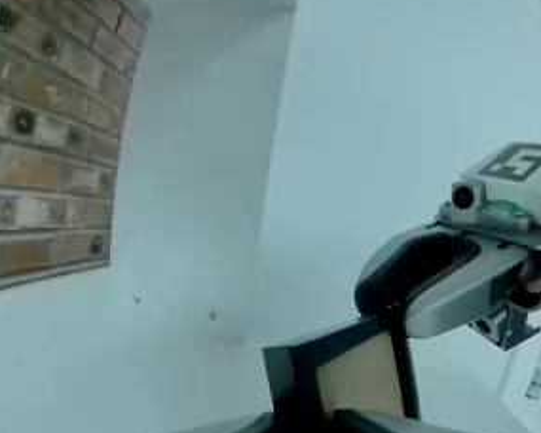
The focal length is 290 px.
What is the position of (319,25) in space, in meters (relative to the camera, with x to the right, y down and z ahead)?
(0.070, -0.307, 0.427)

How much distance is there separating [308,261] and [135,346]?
1.070ft

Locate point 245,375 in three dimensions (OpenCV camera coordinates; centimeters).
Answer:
(-3.3, 18.7, 30.9)

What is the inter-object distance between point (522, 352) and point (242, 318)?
0.85 metres

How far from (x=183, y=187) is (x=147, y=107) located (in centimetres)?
14.5

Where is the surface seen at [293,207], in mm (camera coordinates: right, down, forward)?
(41, -16, 529)

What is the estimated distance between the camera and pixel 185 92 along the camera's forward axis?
43.0cm

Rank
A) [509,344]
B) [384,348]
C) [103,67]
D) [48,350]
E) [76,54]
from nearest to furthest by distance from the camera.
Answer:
[384,348] < [509,344] < [48,350] < [76,54] < [103,67]

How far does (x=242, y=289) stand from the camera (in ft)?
1.35

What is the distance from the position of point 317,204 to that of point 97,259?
0.44 metres

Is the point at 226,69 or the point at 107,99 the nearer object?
the point at 226,69

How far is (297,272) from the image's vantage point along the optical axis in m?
0.51

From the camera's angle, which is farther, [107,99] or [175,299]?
[107,99]

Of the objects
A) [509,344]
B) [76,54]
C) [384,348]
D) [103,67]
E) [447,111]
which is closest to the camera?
[384,348]

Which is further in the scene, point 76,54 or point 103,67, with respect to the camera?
point 103,67

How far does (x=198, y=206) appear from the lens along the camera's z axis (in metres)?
0.42

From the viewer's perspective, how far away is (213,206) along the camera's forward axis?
41.9 centimetres

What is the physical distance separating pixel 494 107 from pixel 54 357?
1.05 meters

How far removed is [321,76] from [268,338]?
0.44 metres

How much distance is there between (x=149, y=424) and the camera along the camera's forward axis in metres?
0.20

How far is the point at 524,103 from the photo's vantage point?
2.108ft

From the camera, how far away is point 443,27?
679 mm

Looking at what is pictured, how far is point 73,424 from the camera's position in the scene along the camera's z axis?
0.17 metres
